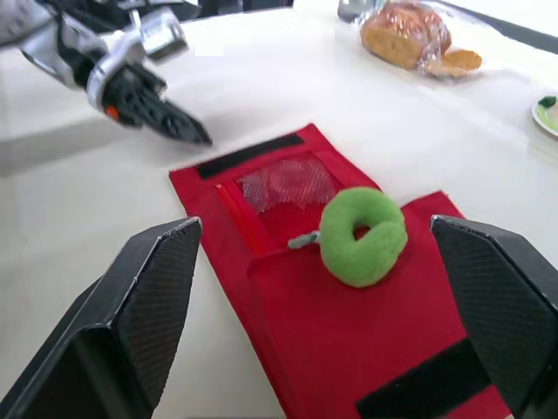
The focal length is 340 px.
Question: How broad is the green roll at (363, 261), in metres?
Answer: 0.062 metres

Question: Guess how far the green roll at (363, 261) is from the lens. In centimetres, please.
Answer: 21.6 centimetres

